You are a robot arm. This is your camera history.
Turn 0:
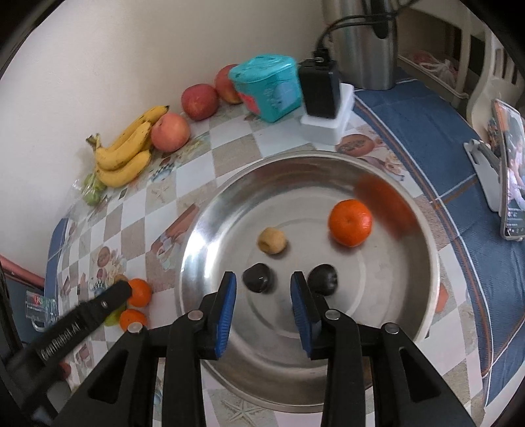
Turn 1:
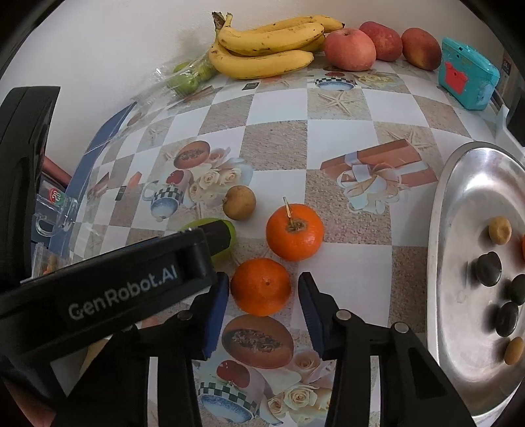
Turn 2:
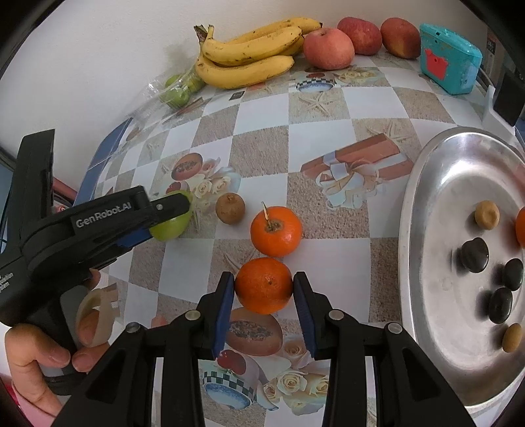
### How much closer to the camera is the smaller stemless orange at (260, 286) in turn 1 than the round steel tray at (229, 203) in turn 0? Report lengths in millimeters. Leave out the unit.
98

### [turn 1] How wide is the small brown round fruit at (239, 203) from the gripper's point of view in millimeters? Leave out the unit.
24

